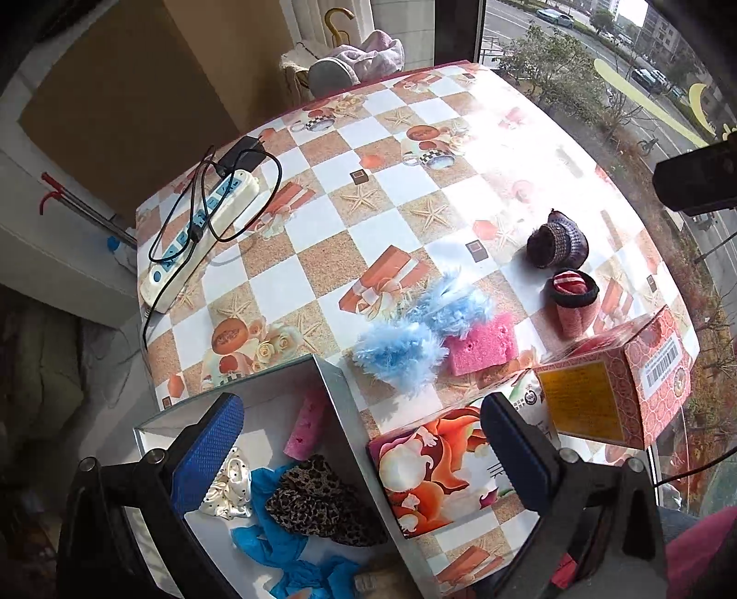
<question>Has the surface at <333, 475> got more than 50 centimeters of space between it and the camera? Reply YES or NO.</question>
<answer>NO</answer>
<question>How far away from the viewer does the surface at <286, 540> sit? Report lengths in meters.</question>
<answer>roughly 0.204 meters</answer>
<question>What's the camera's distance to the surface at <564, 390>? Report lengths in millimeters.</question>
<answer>roughly 187 millimeters</answer>
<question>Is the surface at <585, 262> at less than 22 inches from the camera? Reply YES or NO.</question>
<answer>YES</answer>
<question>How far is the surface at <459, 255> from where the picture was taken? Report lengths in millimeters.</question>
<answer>roughly 297 millimeters</answer>
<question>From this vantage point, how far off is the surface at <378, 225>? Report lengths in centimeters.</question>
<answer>roughly 31.8 centimeters</answer>
